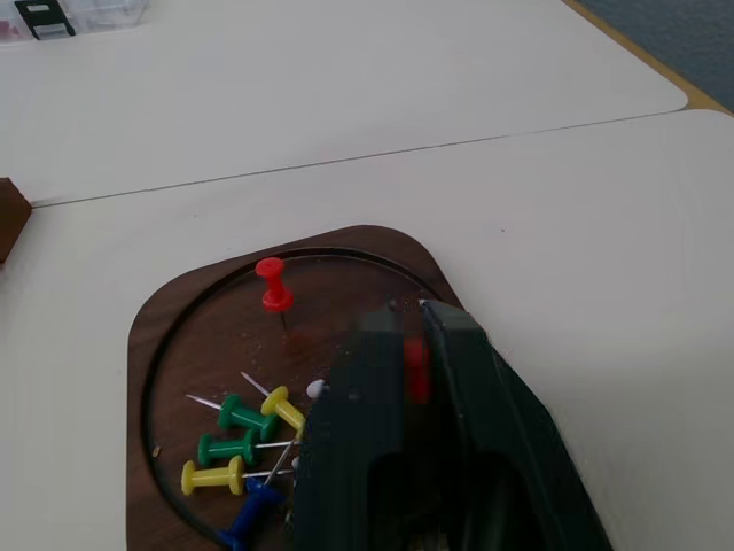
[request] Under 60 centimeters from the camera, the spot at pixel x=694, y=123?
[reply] yes
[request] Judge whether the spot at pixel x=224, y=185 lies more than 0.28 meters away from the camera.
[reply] no
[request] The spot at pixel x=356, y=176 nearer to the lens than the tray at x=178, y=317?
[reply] no
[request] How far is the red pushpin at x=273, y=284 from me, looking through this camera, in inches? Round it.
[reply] 5 inches
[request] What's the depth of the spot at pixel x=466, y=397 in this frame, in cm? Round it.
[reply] 6 centimeters
